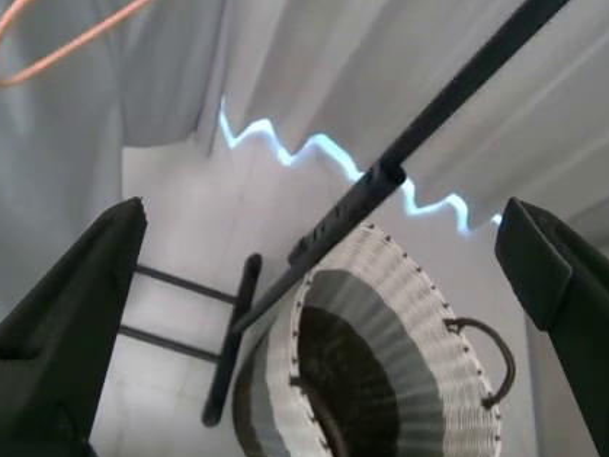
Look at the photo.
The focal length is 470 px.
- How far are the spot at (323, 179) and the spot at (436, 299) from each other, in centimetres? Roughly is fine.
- 64 centimetres.
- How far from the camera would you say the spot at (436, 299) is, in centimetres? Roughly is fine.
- 80 centimetres.
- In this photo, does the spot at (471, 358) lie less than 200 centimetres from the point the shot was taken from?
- Yes.
